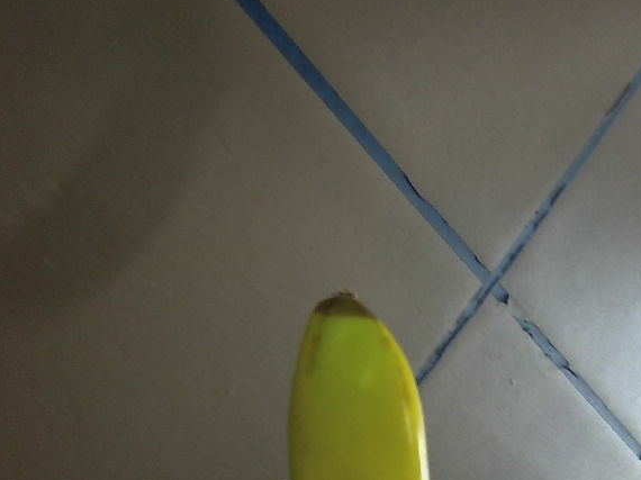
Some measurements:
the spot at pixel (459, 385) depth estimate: 39.8 cm
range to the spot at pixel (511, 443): 43.6 cm
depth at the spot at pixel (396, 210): 34.2 cm
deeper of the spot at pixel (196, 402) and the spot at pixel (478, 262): the spot at pixel (478, 262)
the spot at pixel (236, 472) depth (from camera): 33.2 cm
